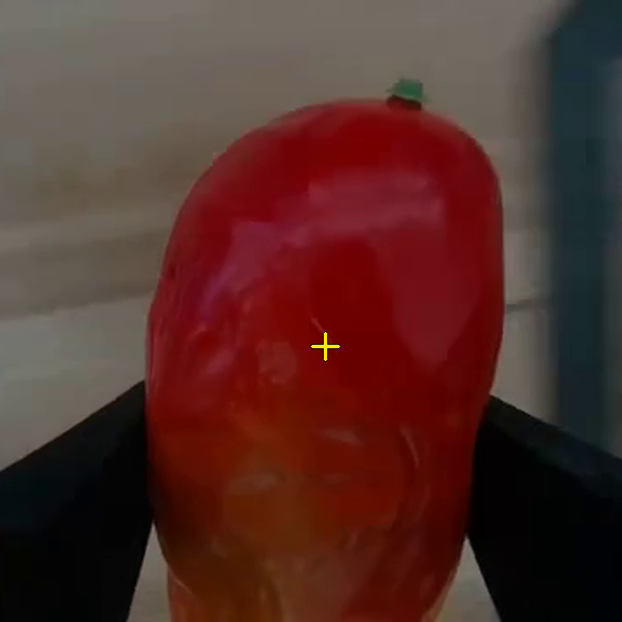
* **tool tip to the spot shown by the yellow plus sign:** 4.0 cm
